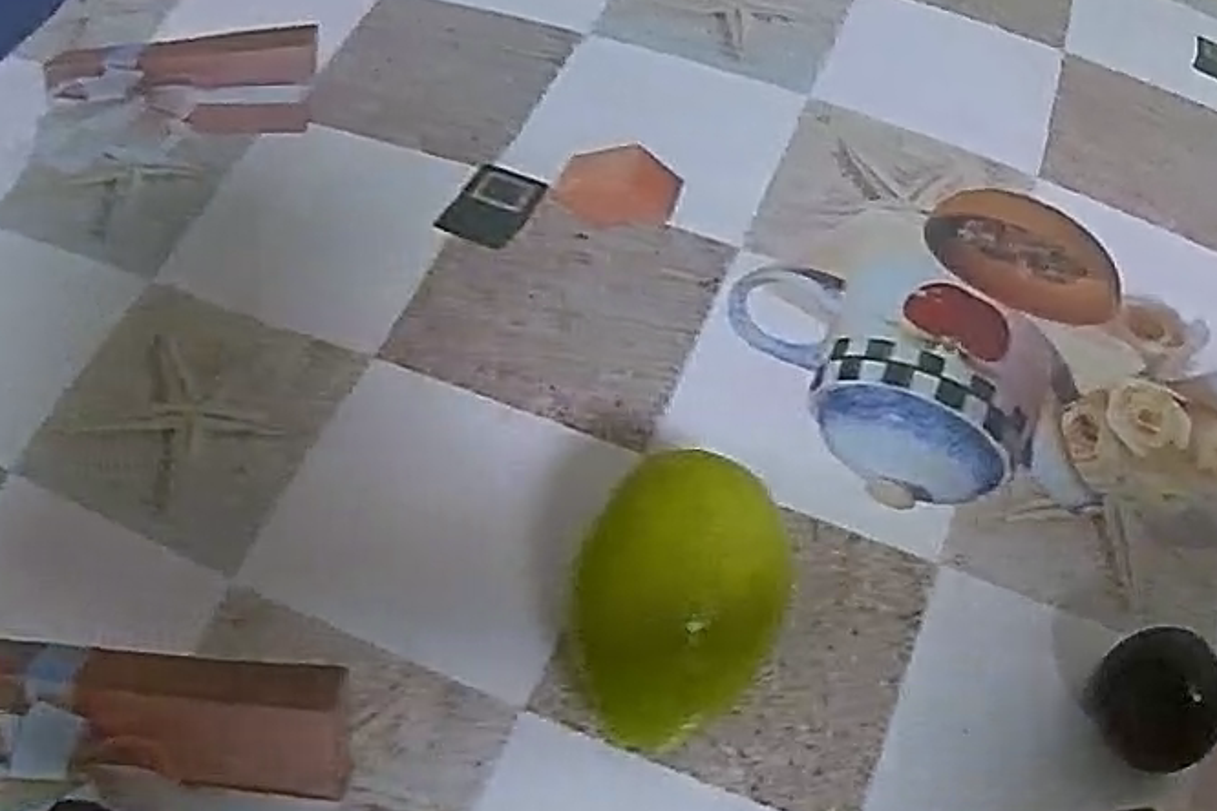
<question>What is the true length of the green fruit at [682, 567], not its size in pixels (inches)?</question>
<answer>Approx. 2.1 in.</answer>
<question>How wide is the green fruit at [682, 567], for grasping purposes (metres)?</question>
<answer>Approx. 0.037 m.</answer>
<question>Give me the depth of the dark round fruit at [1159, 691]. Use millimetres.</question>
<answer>Approx. 191 mm.</answer>
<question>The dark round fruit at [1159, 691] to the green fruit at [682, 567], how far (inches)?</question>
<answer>Approx. 3.7 in.</answer>
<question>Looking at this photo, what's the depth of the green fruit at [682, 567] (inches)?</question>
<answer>Approx. 7.5 in.</answer>
